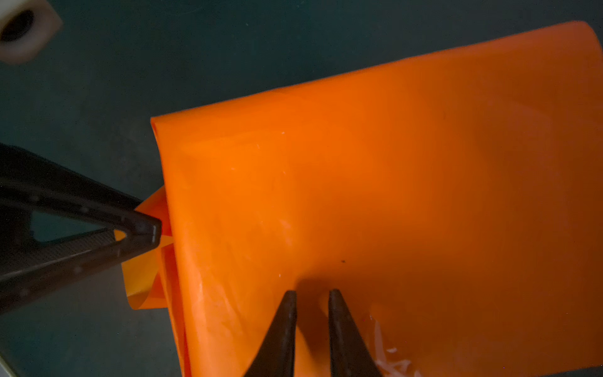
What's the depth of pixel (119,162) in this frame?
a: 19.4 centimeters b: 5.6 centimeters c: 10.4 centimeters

a

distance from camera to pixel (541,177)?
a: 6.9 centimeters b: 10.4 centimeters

b

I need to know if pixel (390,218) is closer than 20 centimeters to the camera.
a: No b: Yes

b

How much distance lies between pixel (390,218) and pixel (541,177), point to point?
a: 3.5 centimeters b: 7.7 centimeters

b

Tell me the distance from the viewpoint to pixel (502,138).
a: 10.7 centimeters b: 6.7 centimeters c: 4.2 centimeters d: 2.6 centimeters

a

